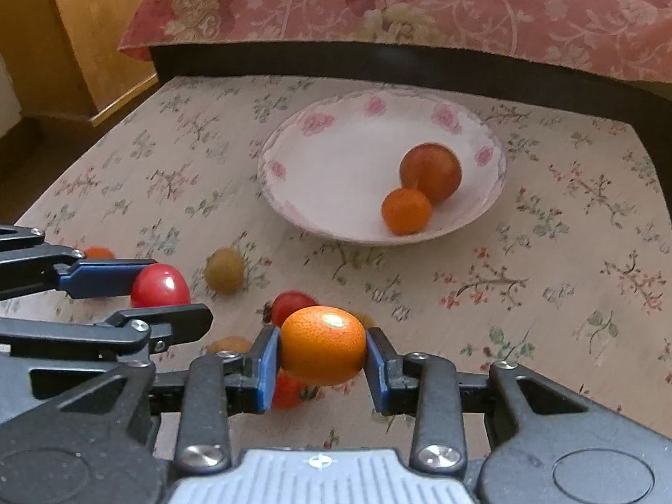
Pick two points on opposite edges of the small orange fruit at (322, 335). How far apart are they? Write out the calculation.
Actual size ≈ 2.7 cm
Edges: (322, 306), (322, 385)
Size in the image = 385 − 306 = 79 px
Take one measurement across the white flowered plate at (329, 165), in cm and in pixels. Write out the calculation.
Actual size ≈ 17.8 cm
Edges: (258, 167), (505, 167)
Size in the image = 505 − 258 = 247 px
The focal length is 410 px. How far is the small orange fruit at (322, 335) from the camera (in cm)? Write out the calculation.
Distance = focal length × actual size / size in the image = 410 × 2.7 / 79 = 14.0 cm
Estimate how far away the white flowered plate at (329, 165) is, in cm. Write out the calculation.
Distance = focal length × actual size / size in the image = 410 × 17.8 / 247 = 29.5 cm
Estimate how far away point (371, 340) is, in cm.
12.6
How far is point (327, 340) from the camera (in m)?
0.128
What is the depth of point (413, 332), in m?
0.225
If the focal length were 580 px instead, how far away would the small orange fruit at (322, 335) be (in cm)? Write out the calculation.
Distance = focal length × actual size / size in the image = 580 × 2.7 / 79 = 19.8 cm
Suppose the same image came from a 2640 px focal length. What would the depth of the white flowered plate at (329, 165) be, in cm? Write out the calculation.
Distance = focal length × actual size / size in the image = 2640 × 17.8 / 247 = 190.3 cm
